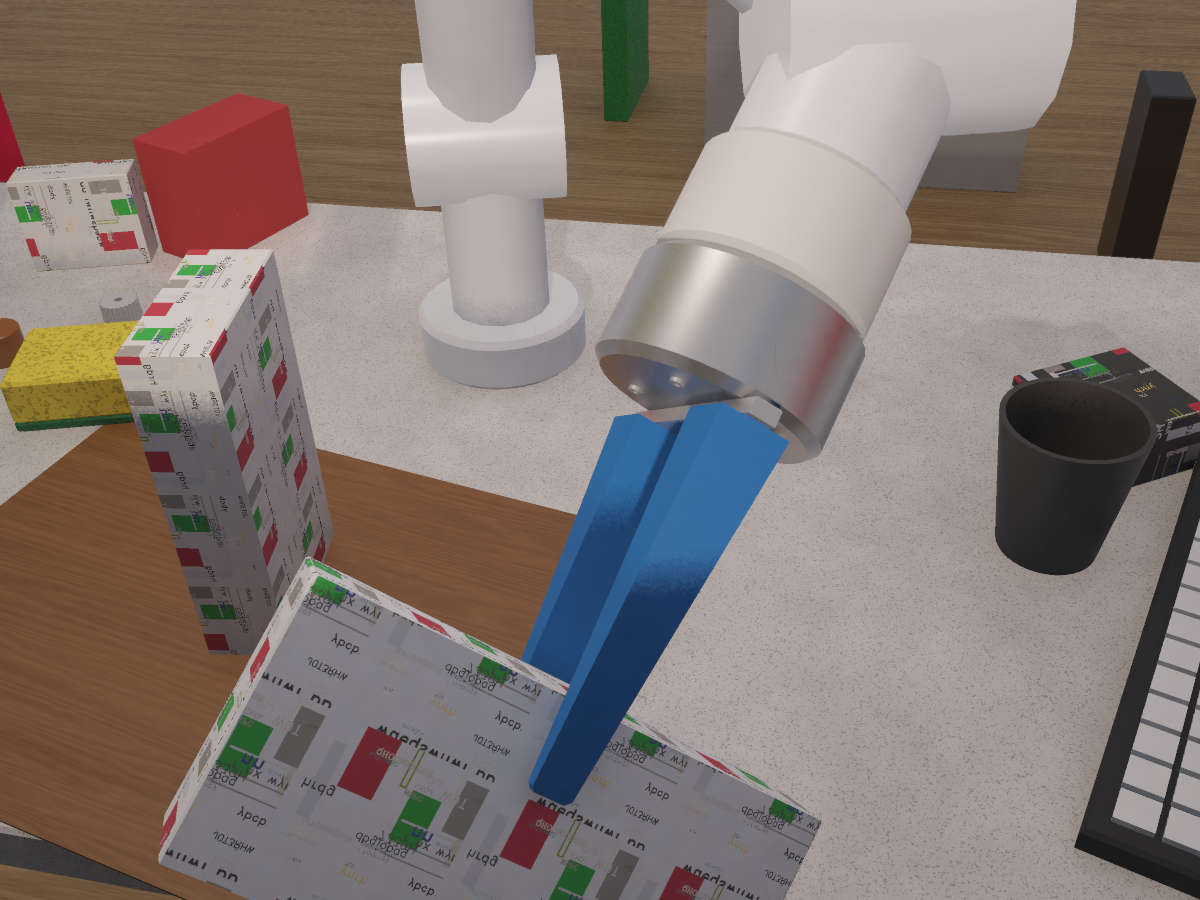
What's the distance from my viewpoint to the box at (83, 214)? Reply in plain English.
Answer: The depth is 87.7 centimeters.
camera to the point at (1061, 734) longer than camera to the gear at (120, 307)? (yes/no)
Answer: no
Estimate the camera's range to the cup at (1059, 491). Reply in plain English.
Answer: Its depth is about 56.6 centimeters.
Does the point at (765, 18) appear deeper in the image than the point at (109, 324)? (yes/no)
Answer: no
